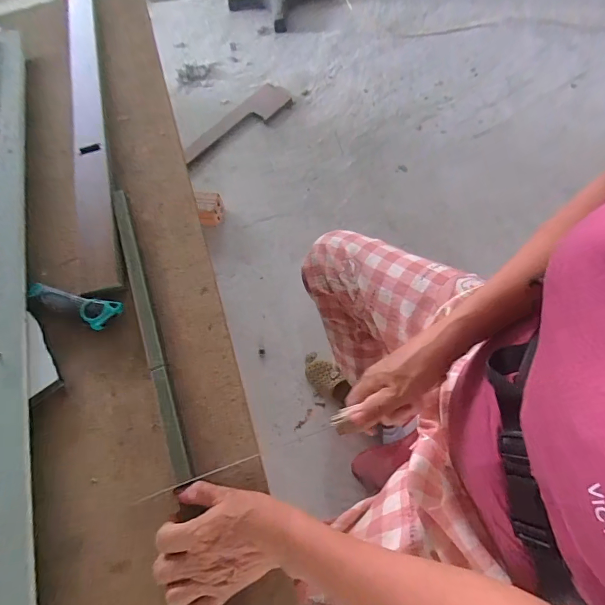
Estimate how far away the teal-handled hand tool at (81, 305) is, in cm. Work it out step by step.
Edges: (27, 292), (121, 313)
Physical span across the line of sight: about 11.8 cm
Span in pixels = sqrt((121 - 27)^2 + (313 - 292)^2) = 96 px
Focal length: about 370 px
Depth = focal length * physical span / span in pixels = 370 * 11.8 / 96 = 45.5 cm
